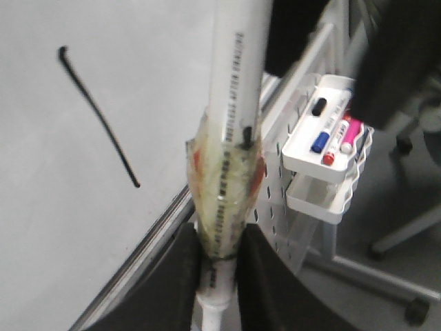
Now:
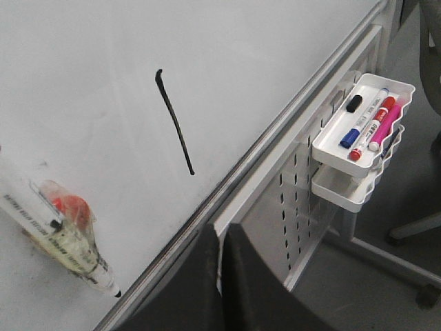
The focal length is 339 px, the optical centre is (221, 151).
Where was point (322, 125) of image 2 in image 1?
[289, 131]
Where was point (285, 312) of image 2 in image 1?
on the gripper
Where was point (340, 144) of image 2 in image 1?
[311, 149]
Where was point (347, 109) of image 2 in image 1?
[313, 113]
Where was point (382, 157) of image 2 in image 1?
[356, 161]
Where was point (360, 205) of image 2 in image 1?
[340, 216]
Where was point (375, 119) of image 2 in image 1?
[343, 120]
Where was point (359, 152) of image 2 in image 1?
[332, 155]
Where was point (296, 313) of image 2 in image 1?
on the gripper
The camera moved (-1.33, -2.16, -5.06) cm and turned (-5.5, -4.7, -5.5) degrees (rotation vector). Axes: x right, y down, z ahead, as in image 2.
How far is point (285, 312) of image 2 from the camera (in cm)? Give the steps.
Same point in image 1: it moves with the camera, so can't triangulate
Estimated depth ≈ 6.6 cm
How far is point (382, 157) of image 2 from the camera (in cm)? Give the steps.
Same point in image 1: (356, 161)
Lens distortion: small
With the camera's turn undone = (356, 161) rotated by (5.5, 4.7, 5.5) degrees = (389, 143)
Shift in y = 143 − 157 = -14 px
Pixels from centre = 143 − 151 = -8 px
Depth = (focal length × move down − pixels from centre × move ahead) / shift = (339 × (-2.16) − (-8) × (-5.06)) / (-14) = (-732.24 − 40.48) / (-14) = -772.72 / (-14) = 55.2 cm
